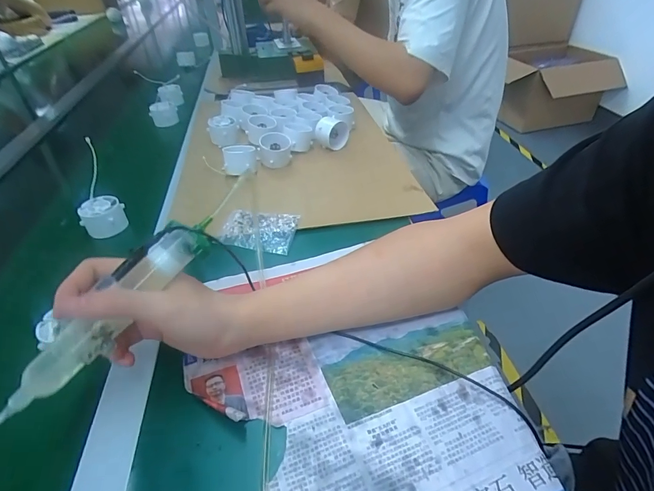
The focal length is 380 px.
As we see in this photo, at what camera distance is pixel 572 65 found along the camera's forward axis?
2129mm

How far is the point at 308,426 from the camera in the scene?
0.30 metres

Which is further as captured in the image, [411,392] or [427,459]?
[411,392]

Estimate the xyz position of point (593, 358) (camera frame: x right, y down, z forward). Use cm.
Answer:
(56.0, 23.8, 80.0)

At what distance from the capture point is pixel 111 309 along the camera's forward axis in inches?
10.37

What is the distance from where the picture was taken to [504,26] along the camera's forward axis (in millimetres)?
868

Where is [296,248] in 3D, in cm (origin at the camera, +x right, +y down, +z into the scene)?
(-3.7, 0.4, 46.9)

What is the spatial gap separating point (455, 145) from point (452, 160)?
40 millimetres

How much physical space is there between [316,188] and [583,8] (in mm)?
2446

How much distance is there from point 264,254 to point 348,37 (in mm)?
615

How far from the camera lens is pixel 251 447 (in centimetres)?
29.0

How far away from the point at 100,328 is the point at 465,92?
93.7 cm

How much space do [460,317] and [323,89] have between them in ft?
1.97

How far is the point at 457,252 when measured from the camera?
1.160 feet

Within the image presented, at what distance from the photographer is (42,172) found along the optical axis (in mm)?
1310

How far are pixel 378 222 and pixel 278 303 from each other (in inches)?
8.53

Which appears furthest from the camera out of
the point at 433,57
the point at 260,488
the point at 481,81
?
the point at 481,81

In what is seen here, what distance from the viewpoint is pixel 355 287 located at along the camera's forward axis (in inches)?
13.62

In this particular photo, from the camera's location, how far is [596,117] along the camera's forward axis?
2.21 m

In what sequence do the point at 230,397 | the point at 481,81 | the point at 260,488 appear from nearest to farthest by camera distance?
the point at 260,488, the point at 230,397, the point at 481,81

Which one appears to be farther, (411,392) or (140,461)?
(411,392)

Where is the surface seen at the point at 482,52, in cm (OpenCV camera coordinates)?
(36.0, -44.7, 88.1)

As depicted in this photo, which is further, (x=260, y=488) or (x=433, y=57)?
(x=433, y=57)
